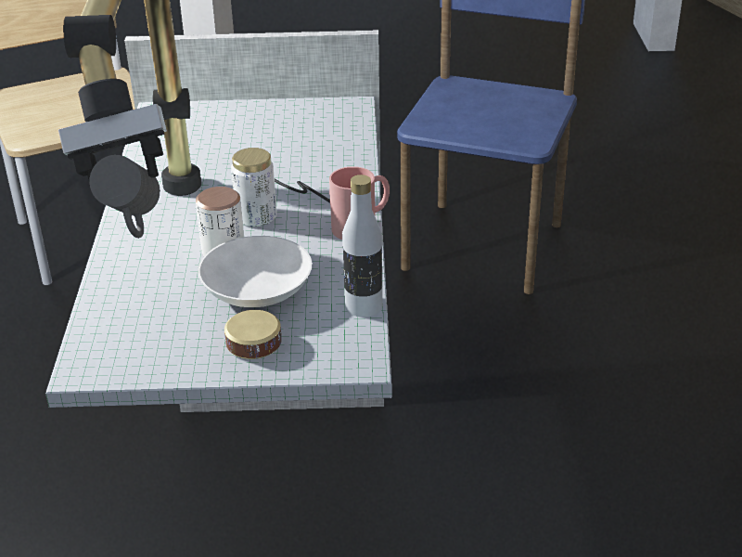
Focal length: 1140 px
Estimate how far from the lens the jar at <255, 186> is. Measure in meters.
1.96 m.
How far is the mug at <125, 189> away from the bowl at <255, 270> in meters?
0.46 m.
Length of the straight line joining the jar at <255, 186> and the bottle at <363, 253> in meters?
0.33 m.
Report the point-to-point distance between the spot at <224, 485> and the spot at <497, 352>. Measure in meters.
0.85 m.
how far away is the spot at <192, 109> from the camera in this shot
Measure in meters.
2.39 m.
